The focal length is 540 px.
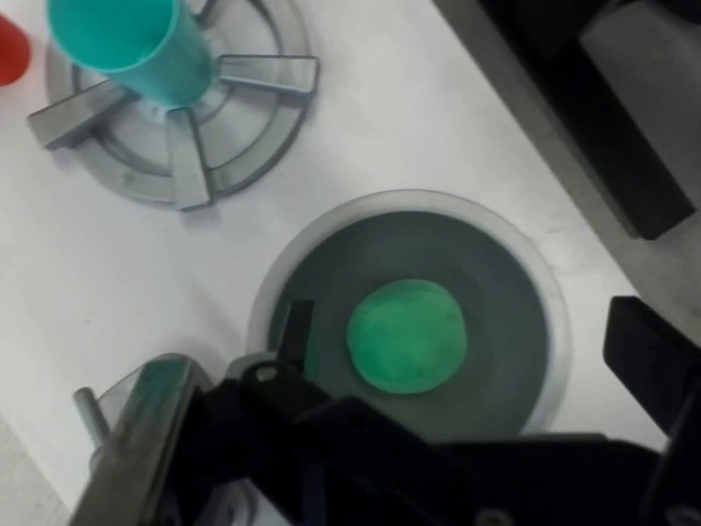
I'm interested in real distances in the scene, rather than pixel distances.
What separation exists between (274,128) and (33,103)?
0.449 ft

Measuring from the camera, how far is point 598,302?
294 millimetres

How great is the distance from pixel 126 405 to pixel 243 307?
7.73 inches

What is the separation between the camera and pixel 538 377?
29.4 centimetres

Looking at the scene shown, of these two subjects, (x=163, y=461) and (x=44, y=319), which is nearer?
(x=163, y=461)

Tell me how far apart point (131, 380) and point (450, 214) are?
19.5 cm

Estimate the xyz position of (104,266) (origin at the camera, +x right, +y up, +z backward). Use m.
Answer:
(-0.137, -0.002, -0.304)

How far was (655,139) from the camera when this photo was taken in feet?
2.731

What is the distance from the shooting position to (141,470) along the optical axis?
3.44 inches

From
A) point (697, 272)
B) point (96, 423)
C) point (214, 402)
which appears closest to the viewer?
point (214, 402)

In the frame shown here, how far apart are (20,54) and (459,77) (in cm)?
23.8

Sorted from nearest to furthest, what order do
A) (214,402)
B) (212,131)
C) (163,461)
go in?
1. (163,461)
2. (214,402)
3. (212,131)

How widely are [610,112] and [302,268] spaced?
2.357 ft

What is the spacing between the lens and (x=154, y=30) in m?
0.278

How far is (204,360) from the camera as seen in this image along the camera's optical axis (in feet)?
0.987

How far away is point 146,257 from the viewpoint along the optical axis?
0.995ft

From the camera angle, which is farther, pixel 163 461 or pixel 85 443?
pixel 85 443

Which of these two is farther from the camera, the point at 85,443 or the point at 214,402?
the point at 85,443

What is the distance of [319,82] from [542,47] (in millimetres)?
583

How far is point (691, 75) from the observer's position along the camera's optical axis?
0.830 m

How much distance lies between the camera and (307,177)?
0.982 feet

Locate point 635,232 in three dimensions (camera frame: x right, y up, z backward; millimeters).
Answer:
(448, 48, -825)

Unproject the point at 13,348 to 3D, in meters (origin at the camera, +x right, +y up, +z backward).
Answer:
(-0.187, -0.048, -0.305)
